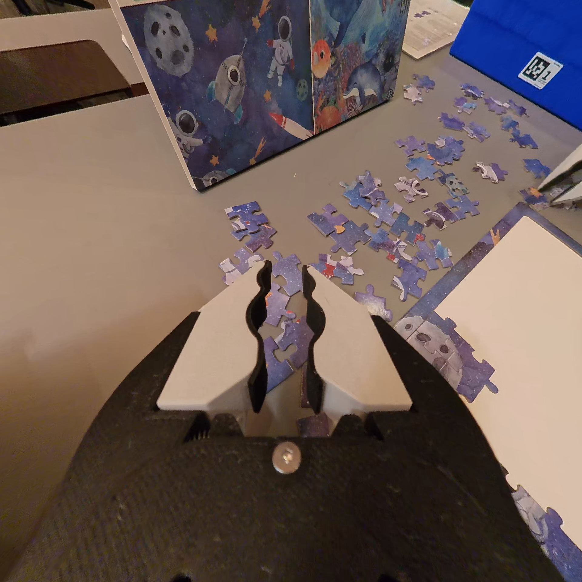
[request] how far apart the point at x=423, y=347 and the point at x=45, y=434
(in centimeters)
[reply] Somewhere around 25.6 centimeters.
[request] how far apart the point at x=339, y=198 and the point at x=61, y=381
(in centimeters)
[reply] Somewhere around 26.2 centimeters.
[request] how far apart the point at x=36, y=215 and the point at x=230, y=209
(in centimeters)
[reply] Somewhere around 14.9 centimeters.
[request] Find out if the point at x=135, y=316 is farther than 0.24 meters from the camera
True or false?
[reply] False
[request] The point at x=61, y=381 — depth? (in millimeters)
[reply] The depth is 152 millimeters.
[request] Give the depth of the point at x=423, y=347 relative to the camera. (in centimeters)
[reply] Roughly 19.6 centimeters from the viewpoint.
